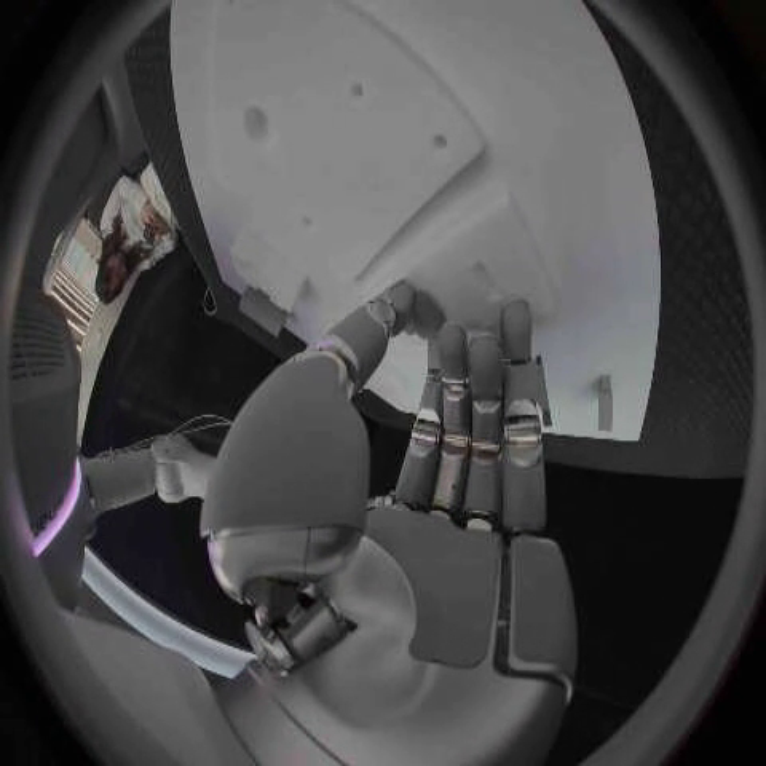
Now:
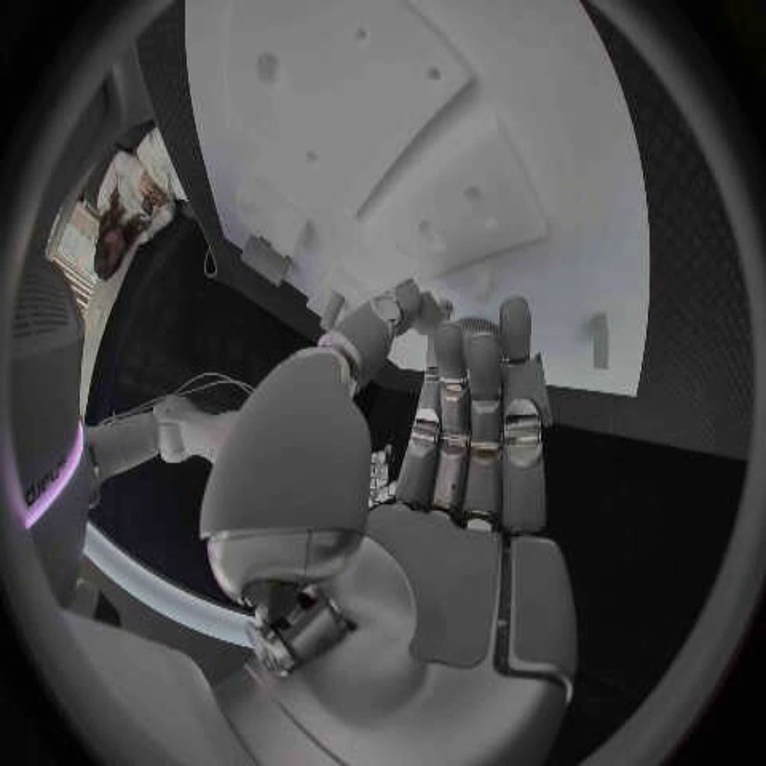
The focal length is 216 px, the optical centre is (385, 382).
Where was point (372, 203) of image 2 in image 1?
[372, 269]
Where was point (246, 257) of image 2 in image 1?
[244, 307]
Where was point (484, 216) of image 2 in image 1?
[490, 289]
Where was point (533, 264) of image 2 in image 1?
[539, 331]
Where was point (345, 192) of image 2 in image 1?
[344, 258]
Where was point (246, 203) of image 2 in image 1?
[242, 260]
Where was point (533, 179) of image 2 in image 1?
[544, 252]
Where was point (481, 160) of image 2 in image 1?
[490, 235]
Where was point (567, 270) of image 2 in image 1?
[573, 336]
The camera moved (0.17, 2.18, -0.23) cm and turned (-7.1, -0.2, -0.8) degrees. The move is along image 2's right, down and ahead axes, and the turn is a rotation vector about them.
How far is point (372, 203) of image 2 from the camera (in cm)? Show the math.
Same point in image 1: (372, 269)
Lens distortion: too large to triangulate
Estimated depth ≈ 12.5 cm
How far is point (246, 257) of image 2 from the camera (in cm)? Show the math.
Same point in image 1: (244, 307)
Lens distortion: too large to triangulate
Estimated depth ≈ 21.1 cm
